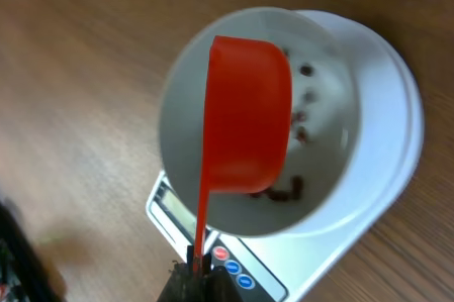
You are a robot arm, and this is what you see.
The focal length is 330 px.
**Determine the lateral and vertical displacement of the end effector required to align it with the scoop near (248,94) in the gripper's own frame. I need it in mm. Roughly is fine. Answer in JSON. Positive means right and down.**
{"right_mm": 13, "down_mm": -48}

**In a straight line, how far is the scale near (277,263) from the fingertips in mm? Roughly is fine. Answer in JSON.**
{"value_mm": 147}

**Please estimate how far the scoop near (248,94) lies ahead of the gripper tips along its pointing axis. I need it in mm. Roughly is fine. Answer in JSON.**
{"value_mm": 27}

